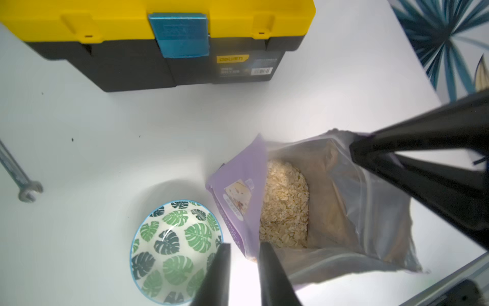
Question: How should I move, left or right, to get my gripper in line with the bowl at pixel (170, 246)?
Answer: Left

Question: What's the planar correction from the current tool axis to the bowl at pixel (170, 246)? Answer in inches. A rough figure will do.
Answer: Left 5 in, down 6 in

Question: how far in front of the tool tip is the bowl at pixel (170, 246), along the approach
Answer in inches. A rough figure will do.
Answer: 5 in

